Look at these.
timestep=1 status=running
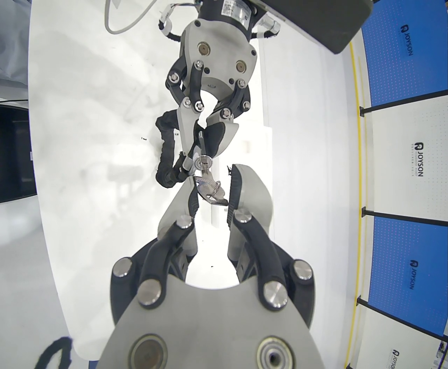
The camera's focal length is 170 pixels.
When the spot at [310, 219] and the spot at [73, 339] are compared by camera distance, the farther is the spot at [310, 219].
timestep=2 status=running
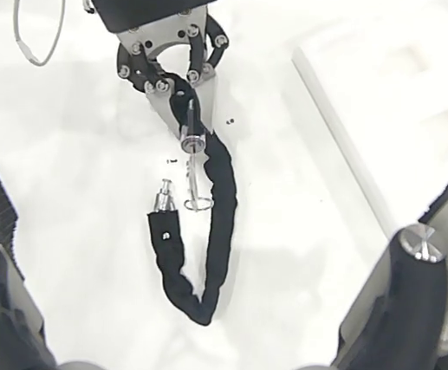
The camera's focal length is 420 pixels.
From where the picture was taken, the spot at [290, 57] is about 49.3 cm away.
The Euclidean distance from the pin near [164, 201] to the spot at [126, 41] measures 21.0 cm.
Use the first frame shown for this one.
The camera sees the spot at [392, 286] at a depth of 208.7 cm.
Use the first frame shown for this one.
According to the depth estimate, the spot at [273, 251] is 7.2 cm from the camera.
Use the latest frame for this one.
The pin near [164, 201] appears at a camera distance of 46.5 cm.
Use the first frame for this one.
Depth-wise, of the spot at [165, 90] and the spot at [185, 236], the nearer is the spot at [185, 236].
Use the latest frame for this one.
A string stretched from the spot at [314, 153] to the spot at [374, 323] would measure 40.5 cm.
